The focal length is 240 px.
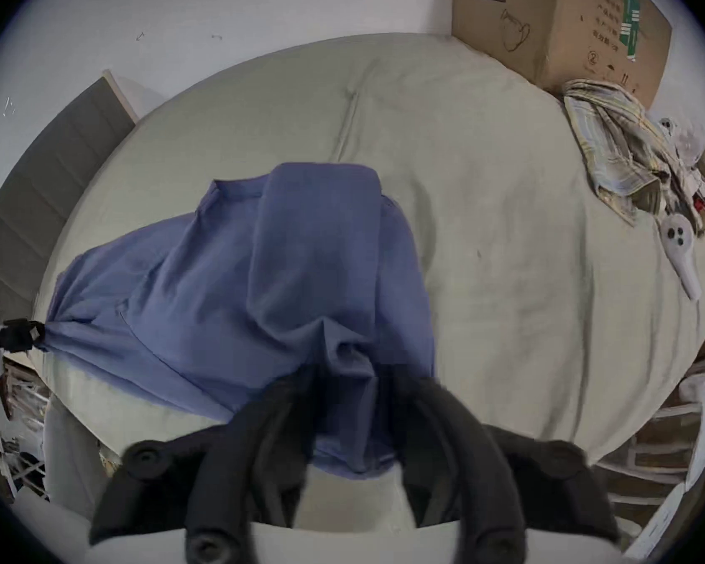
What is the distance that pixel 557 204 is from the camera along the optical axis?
0.546 feet

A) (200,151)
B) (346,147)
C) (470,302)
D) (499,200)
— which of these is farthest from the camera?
(200,151)

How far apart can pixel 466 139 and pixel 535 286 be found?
0.583ft

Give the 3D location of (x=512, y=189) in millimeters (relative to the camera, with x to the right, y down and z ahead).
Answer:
(150, -85, 178)

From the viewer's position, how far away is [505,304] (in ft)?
0.460

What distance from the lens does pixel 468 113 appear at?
235 millimetres

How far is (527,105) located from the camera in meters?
0.246

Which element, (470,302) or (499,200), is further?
(499,200)

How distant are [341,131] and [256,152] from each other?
10.5 cm

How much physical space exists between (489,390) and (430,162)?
0.198 metres

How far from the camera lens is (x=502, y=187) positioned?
180 millimetres

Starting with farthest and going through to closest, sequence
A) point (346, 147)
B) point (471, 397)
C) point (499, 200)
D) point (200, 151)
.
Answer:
point (200, 151), point (346, 147), point (499, 200), point (471, 397)

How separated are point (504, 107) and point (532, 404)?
0.380 meters

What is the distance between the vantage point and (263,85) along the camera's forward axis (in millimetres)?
367

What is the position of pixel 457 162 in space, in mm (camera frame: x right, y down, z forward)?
(102, -116, 198)

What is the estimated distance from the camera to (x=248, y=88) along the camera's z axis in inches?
14.96

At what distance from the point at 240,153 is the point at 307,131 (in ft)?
0.293

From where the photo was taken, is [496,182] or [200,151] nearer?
[496,182]

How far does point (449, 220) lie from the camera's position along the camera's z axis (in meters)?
0.172

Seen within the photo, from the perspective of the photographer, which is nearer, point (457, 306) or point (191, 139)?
point (457, 306)

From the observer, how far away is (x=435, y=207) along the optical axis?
0.584ft

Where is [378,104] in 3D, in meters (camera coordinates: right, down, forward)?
(0.034, -0.236, 0.257)

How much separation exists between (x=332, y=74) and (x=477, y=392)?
52.3 cm
